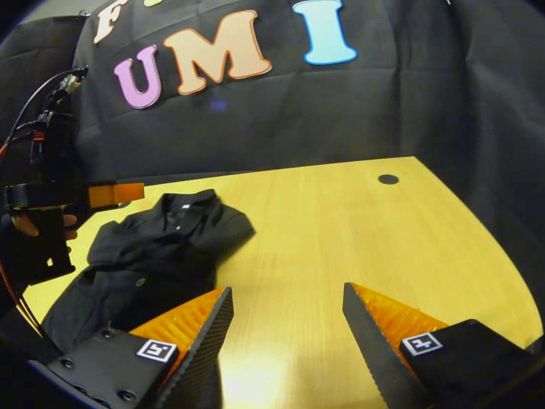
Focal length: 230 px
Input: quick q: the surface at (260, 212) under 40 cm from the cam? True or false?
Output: False
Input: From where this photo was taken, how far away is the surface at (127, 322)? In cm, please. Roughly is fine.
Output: The surface at (127, 322) sits about 27 cm away.
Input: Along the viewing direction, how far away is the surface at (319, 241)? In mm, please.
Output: Approximately 409 mm.
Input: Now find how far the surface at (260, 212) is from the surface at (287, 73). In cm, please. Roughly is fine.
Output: That's roughly 51 cm.
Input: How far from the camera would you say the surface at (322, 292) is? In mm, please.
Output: Somewhere near 308 mm.
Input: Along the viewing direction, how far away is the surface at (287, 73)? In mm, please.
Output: Maybe 643 mm.
